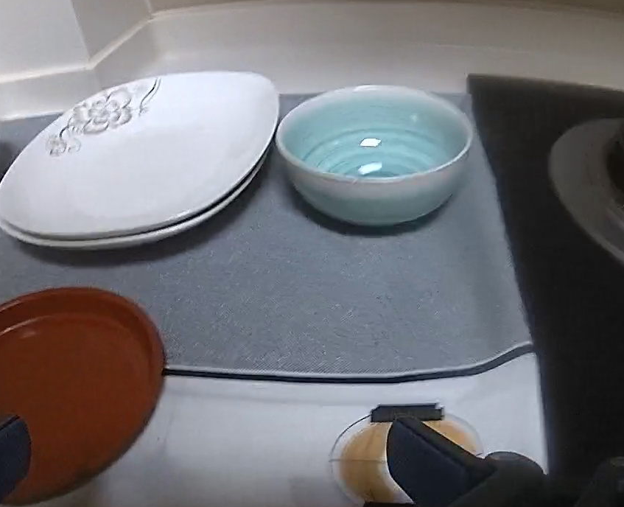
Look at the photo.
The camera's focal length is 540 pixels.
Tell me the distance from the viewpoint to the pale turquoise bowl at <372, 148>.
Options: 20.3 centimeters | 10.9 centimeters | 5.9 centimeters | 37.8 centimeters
37.8 centimeters

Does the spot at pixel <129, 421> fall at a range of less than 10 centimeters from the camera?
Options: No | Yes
No

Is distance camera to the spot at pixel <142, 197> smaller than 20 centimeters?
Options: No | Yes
No

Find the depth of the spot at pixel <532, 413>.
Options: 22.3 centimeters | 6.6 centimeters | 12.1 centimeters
22.3 centimeters

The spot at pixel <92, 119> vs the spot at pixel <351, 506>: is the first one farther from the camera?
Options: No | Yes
Yes

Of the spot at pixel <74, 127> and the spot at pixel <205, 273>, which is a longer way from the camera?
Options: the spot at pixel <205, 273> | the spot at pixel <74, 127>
the spot at pixel <74, 127>

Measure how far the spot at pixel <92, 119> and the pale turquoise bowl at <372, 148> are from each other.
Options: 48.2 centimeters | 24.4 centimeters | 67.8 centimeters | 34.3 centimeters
24.4 centimeters

